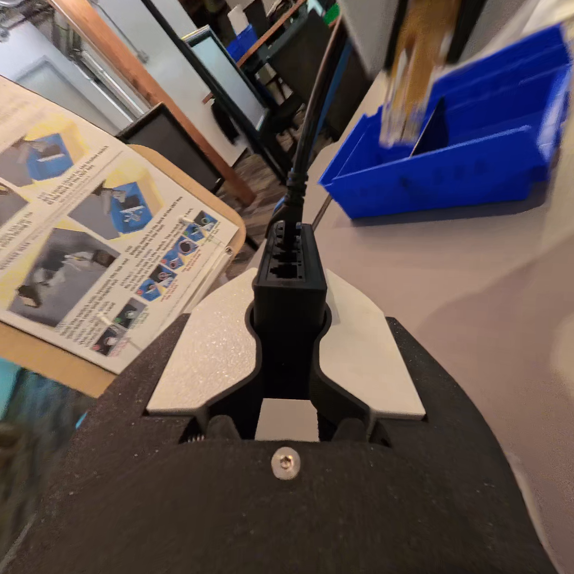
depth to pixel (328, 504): 4.4 centimeters
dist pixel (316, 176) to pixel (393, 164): 42.3 centimeters
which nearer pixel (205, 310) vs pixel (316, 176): pixel (205, 310)
